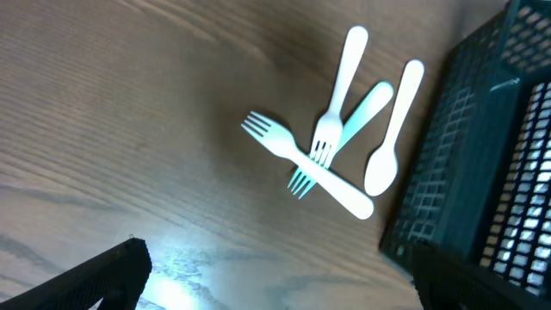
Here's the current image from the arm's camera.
In a Cartesian frame with y pointing up over the image, would subtracting the y of the slanted white fork @ (300, 164) from the y of the pale blue fork @ (366, 108) give a positive or negative number?
Positive

To extend this photo's scene beyond the upright white fork @ (339, 86), continuing away from the gripper, should I add canvas on the left or right edge?
Right

Suppose the gripper grabbed at its current spot and missed the upright white fork @ (339, 86); from the camera's view, was the miss to the right or left of the upright white fork @ (339, 86)?
Left

